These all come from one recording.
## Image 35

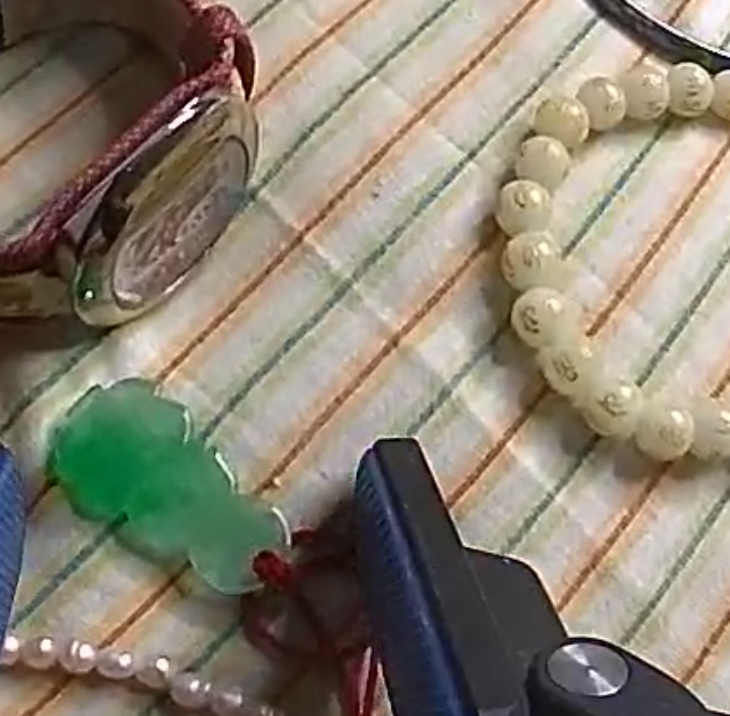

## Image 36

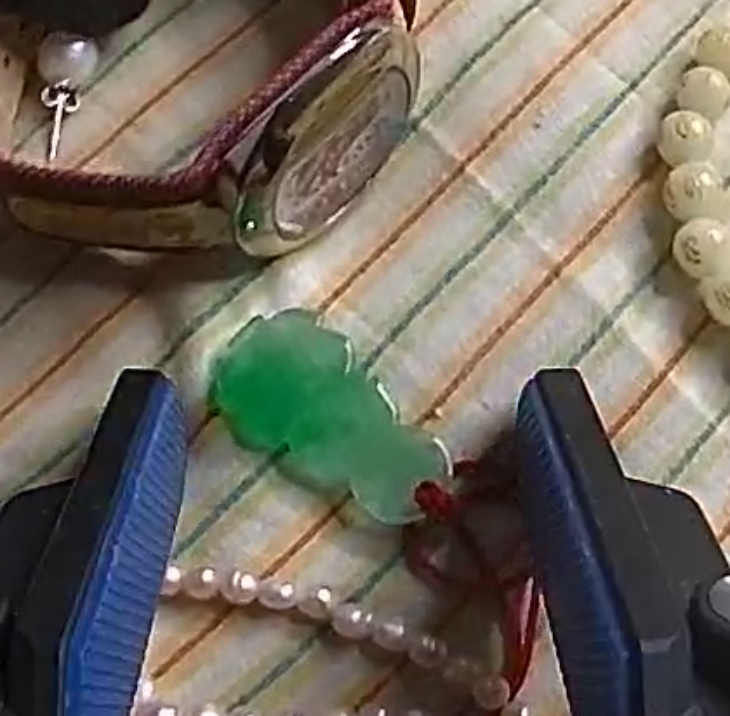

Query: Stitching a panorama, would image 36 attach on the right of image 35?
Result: no
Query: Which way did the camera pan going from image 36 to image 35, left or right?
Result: right
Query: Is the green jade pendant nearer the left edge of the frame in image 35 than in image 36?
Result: yes
